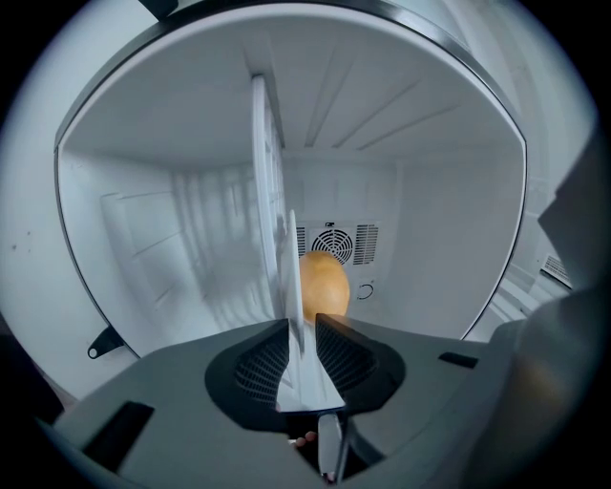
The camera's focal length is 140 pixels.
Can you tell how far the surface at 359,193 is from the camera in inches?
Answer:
9.5 inches
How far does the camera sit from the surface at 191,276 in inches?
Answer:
8.1 inches
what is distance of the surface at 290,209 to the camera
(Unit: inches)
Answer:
9.6 inches
